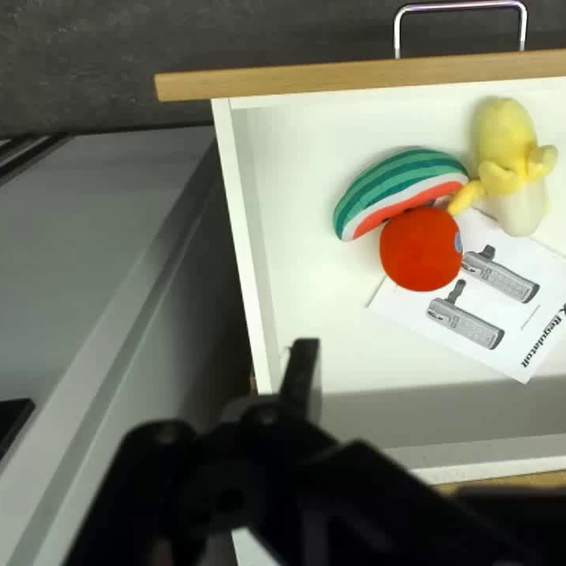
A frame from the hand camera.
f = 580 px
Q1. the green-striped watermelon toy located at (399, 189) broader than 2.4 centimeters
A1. yep

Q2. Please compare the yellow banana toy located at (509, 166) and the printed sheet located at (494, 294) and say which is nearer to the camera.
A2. The nearer one is the yellow banana toy.

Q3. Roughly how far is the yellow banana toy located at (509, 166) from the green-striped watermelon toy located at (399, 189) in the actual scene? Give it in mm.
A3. My estimate is 99 millimeters.

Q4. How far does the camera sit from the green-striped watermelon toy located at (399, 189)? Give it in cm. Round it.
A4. 51 centimeters.

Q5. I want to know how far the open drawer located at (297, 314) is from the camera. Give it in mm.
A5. The open drawer located at (297, 314) sits about 625 millimeters away.

